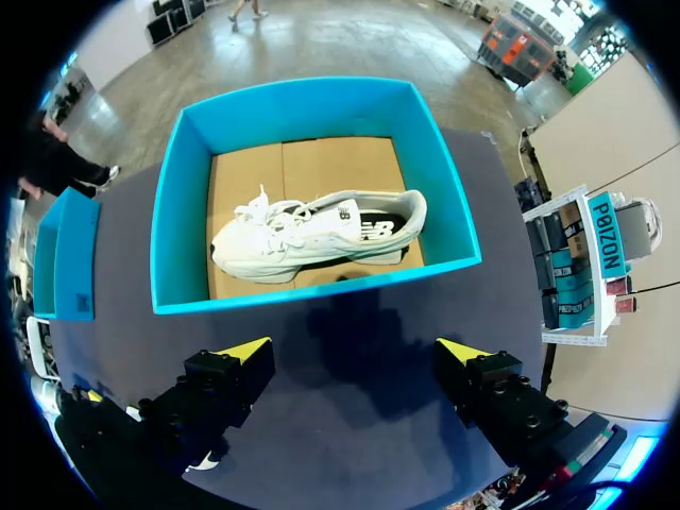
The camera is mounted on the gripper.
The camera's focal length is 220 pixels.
In camera coordinates, the point at (389, 82) has a depth of 26 centimeters.
The point at (408, 362) and the point at (247, 125) sit about 48 centimeters from each other.
distance from the point at (413, 197) to the point at (466, 87) is roughly 259 centimeters
